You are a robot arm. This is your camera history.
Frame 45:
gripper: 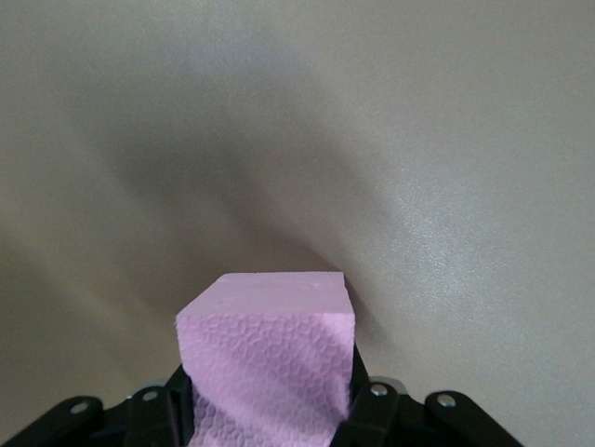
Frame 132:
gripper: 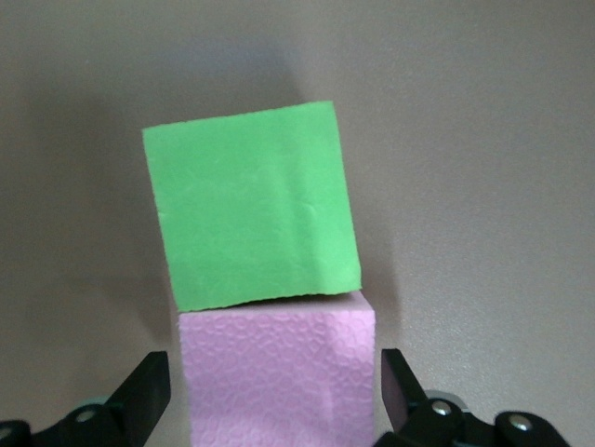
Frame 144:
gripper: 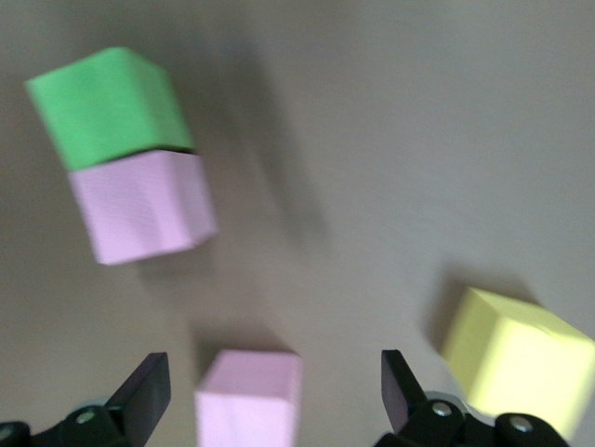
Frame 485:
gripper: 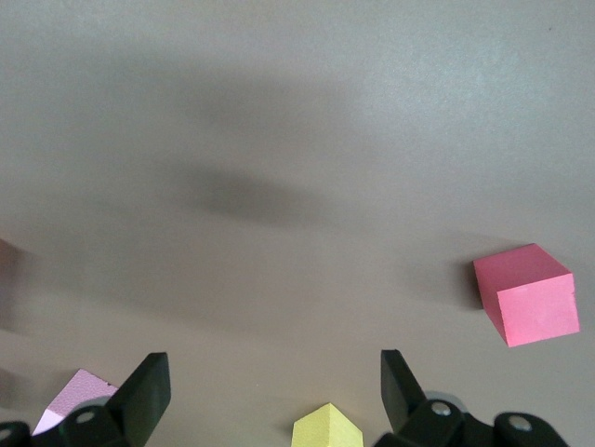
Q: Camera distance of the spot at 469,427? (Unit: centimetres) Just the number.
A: 10.1
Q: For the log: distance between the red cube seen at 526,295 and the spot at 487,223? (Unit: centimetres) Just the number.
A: 7.3
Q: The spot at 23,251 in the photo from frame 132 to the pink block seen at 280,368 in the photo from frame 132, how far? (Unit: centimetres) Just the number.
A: 15.6
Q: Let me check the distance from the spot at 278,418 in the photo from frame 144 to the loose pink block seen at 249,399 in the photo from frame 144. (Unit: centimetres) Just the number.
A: 2.3
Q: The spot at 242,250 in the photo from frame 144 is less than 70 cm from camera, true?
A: yes
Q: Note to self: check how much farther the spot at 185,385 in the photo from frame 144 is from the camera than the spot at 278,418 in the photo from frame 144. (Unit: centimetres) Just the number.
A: 7.1
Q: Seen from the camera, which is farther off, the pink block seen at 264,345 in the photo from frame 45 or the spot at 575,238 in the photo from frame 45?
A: spot at 575,238 in the photo from frame 45
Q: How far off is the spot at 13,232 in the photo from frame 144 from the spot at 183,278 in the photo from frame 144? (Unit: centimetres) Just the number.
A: 14.9
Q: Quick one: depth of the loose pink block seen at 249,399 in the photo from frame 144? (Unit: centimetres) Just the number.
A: 23.6
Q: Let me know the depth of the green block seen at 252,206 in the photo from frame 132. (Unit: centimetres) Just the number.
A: 11.0
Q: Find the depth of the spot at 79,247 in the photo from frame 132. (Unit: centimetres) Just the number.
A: 17.9
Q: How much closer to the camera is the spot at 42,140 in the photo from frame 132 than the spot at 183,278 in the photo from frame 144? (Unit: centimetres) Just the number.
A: 11.2
